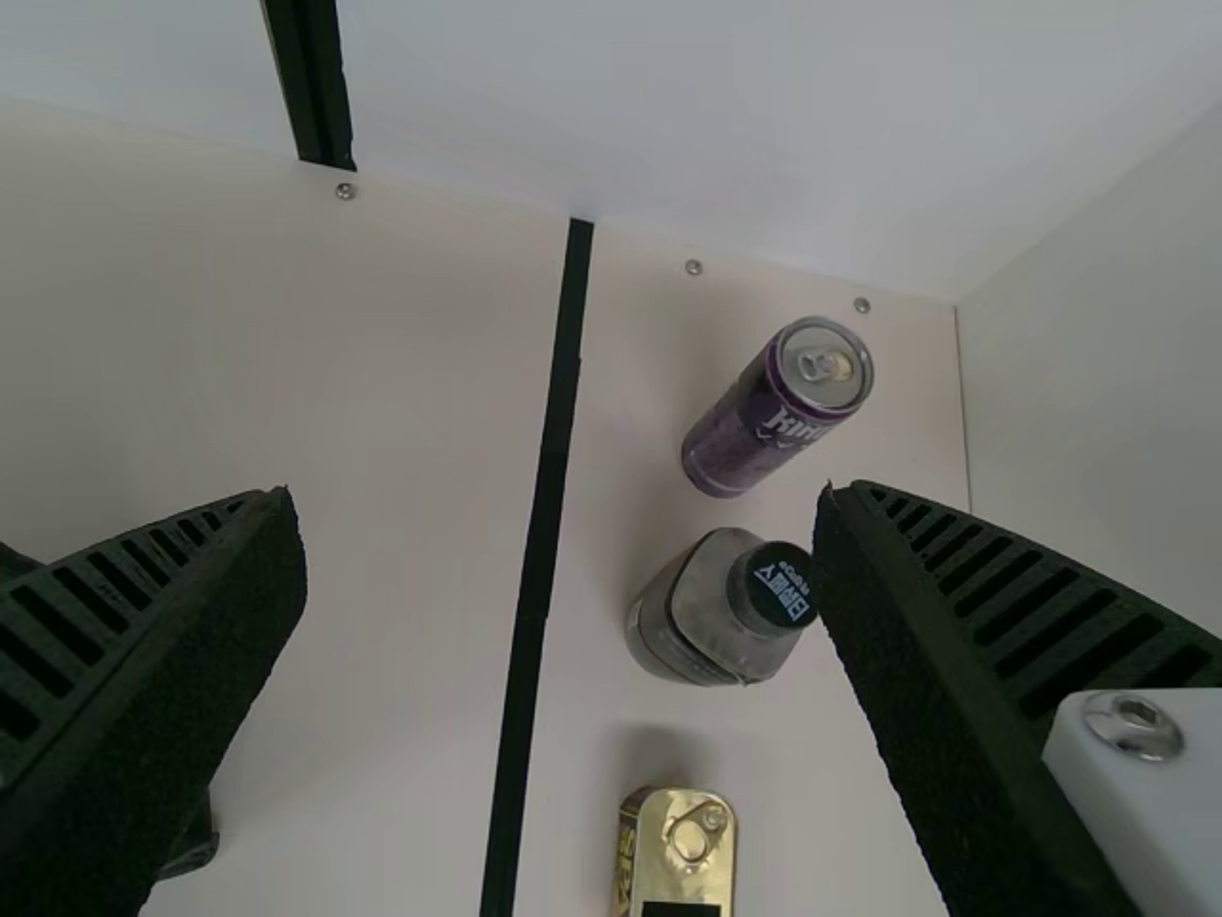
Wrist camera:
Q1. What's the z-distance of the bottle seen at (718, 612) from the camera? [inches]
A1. 13.4 inches.

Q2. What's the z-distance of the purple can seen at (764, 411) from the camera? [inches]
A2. 15.6 inches.

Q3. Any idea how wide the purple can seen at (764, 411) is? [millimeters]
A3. 53 millimeters.

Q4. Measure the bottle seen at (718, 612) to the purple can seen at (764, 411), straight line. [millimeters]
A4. 114 millimeters.

